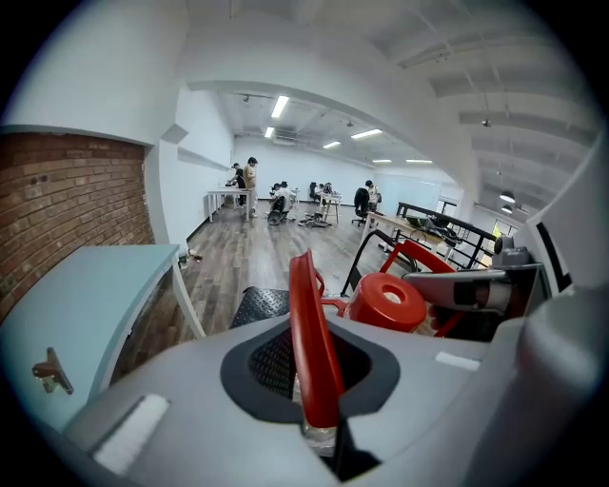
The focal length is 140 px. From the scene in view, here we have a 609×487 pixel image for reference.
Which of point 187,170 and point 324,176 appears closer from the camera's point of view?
point 187,170

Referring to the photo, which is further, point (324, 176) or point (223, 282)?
point (324, 176)

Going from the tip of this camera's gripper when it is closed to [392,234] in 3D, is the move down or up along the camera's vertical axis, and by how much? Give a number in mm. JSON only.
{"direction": "up", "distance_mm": 221}

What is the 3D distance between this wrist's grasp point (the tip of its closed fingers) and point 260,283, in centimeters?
145.5

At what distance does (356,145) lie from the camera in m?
5.663

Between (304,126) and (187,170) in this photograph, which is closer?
(187,170)

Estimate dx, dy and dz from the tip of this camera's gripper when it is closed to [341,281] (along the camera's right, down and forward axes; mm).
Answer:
(443, 401, 1529)

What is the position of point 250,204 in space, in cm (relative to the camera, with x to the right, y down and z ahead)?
(-134.0, -100.0, 345.8)

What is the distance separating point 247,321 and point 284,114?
18.281 ft

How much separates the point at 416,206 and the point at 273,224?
2.945 meters

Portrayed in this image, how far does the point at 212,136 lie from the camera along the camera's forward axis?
2528 millimetres

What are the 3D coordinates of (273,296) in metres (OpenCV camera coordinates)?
(-0.236, 0.426, 1.086)

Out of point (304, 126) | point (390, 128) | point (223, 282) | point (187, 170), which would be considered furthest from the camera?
point (304, 126)

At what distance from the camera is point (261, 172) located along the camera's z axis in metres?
5.802

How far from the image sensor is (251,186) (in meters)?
3.410

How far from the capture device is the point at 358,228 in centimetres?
388.8

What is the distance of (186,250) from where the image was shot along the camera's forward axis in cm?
157.5

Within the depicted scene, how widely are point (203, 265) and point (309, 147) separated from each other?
6368 mm

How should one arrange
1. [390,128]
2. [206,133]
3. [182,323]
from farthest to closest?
[206,133], [390,128], [182,323]

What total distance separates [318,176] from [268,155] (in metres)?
2.408

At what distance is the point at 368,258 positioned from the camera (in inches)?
88.89

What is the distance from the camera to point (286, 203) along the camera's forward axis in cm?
344.1

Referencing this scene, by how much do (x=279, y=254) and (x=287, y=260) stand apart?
0.188 m

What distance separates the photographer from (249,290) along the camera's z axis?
1.108m

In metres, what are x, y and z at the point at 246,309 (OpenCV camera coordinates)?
(-0.403, 0.478, 0.930)

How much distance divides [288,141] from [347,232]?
4.989m

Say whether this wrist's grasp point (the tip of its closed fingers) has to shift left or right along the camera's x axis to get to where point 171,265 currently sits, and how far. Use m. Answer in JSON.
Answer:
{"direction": "left", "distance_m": 0.599}
